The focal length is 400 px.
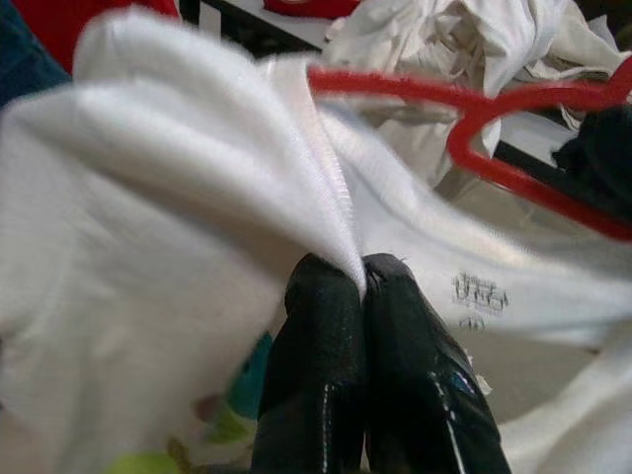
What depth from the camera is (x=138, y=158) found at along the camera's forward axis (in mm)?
86

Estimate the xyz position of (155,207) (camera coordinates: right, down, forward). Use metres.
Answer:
(-0.038, -0.007, 0.093)

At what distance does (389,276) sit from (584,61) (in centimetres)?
49.9

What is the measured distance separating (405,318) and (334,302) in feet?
0.040

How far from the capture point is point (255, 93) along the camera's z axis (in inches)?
3.17

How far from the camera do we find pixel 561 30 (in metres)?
0.449

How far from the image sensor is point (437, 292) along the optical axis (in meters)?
0.132

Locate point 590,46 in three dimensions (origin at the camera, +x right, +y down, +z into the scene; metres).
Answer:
(0.294, -0.207, 0.436)

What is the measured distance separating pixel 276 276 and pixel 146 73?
0.054 meters

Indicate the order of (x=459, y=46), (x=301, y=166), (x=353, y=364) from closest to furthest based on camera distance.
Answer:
(x=353, y=364), (x=301, y=166), (x=459, y=46)

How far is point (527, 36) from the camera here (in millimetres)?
338

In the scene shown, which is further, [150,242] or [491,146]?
[491,146]

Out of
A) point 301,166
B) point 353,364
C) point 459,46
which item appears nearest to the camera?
point 353,364

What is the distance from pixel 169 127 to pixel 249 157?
0.059 feet

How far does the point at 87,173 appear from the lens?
95 mm

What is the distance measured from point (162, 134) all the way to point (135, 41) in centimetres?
2.5

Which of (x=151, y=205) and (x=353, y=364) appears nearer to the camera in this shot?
(x=353, y=364)

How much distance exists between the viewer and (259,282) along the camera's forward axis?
9.6 centimetres

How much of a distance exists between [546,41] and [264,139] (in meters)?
0.392

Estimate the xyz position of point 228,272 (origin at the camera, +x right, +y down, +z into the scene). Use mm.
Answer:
(-22, 9, 97)

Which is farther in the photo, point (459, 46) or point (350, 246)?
point (459, 46)

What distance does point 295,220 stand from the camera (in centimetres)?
7.8

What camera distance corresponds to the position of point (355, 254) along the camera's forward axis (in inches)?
3.06
